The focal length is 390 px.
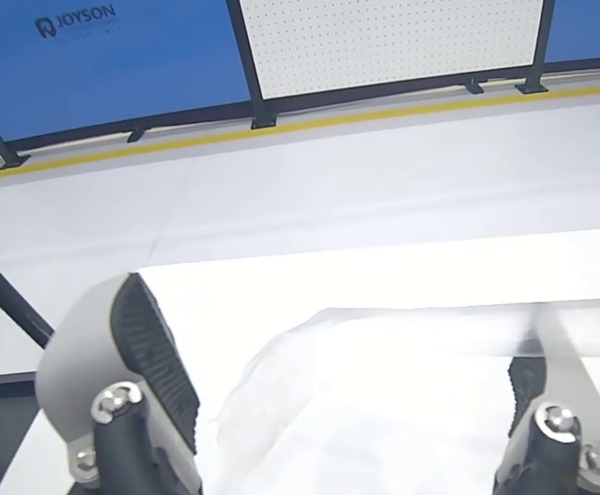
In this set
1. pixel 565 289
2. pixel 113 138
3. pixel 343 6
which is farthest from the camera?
pixel 113 138

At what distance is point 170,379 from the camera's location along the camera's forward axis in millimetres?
107

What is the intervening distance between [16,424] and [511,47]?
8.021 ft

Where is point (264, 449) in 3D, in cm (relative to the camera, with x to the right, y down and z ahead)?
(-2.2, 12.1, 22.6)

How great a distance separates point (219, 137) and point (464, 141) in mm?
1254

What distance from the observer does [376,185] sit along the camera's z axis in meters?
1.597

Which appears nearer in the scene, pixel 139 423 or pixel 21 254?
pixel 139 423

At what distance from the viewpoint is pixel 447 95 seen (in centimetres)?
217.3

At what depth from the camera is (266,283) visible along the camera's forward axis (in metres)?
0.340

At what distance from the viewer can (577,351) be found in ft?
0.308

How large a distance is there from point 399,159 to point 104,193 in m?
1.367

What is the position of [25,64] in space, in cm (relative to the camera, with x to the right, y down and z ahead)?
(-132.5, -88.0, 203.1)

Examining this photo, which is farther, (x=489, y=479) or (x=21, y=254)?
(x=21, y=254)

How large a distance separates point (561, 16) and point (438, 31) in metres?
0.627

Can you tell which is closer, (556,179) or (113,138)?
(556,179)

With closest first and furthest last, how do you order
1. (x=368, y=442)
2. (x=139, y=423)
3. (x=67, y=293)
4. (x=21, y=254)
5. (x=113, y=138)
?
(x=139, y=423)
(x=368, y=442)
(x=67, y=293)
(x=21, y=254)
(x=113, y=138)

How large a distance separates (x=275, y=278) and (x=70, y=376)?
10.09 inches

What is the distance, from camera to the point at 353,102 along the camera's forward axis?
7.356 feet

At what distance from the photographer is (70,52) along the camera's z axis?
2002 mm

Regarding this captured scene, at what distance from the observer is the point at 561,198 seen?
4.394ft

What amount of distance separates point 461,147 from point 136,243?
4.642ft

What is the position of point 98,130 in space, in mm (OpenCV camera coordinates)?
(-1082, -626, 2252)

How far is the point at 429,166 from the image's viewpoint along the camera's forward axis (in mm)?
1643
